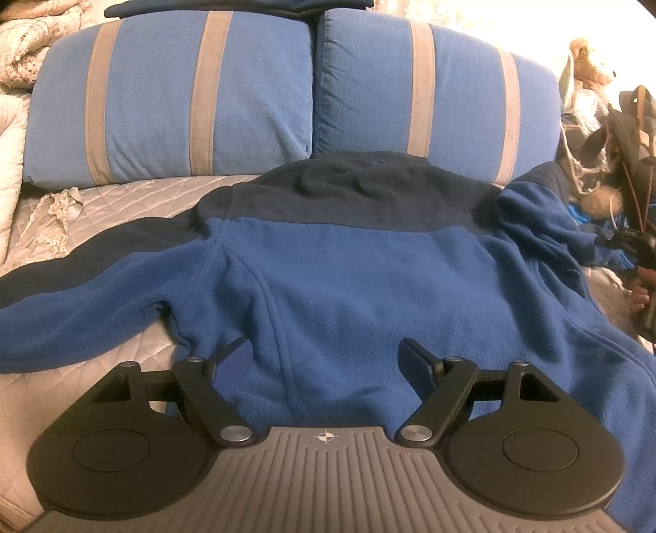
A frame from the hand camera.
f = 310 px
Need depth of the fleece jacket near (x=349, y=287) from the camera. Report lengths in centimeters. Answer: Its depth is about 28.9 centimeters.
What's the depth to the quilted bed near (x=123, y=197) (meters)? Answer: Somewhere near 0.447 meters.
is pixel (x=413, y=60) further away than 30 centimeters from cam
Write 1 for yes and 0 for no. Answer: 1
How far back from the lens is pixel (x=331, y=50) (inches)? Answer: Roughly 17.5 inches.
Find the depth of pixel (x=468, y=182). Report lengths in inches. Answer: Approximately 18.3 inches.
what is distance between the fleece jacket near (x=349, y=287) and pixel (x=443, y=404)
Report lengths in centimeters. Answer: That's roughly 21.9 centimeters.
